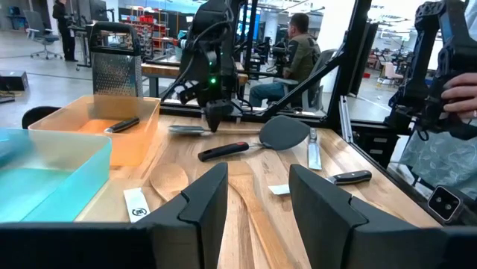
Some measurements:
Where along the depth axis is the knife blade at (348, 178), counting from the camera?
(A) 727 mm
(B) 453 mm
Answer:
B
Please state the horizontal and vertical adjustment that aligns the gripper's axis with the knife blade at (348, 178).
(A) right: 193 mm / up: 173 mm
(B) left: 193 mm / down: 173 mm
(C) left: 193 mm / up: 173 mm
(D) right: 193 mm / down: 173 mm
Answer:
D
